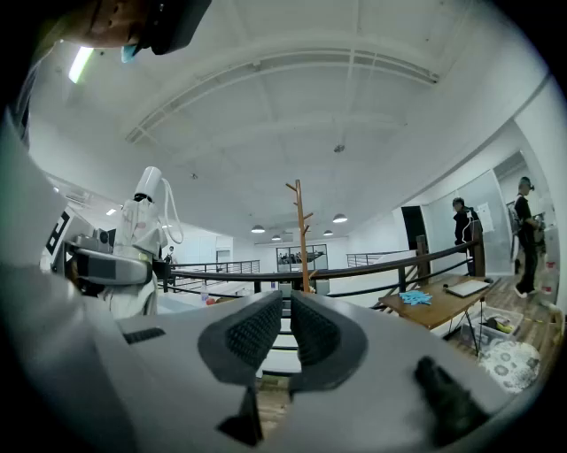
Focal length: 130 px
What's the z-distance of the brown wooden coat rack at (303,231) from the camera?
Around 2.9 feet
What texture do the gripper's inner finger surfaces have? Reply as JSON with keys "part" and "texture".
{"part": "inner finger surfaces", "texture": "bumpy grid"}
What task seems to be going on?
Unclear; the gripper holds nothing
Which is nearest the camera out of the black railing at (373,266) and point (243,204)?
The black railing at (373,266)
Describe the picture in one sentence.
A fisheye view past a gripper's dark jaws shows a white-walled room with railings, a wooden coat rack, a table, a white robot on the left and people standing on the right.
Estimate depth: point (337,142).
Around 8.9 feet
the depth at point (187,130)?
Around 6.9 feet
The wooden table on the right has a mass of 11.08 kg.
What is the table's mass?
11.08 kg
